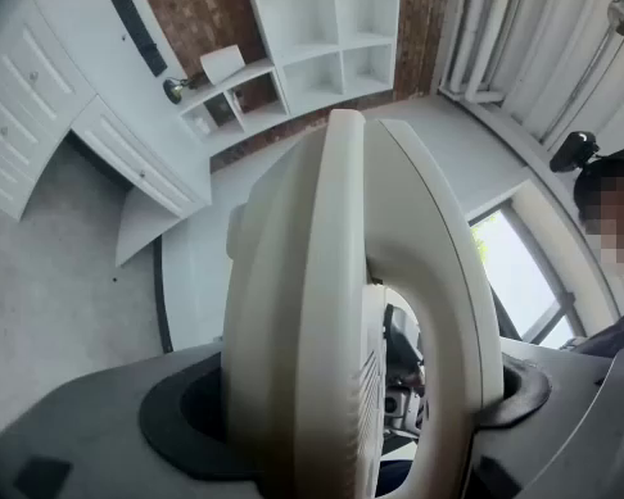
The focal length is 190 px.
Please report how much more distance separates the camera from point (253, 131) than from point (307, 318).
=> approx. 93.1 centimeters
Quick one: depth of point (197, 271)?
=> approx. 119.1 centimeters
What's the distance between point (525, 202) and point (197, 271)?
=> approx. 235.2 centimeters
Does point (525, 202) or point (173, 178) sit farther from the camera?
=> point (525, 202)
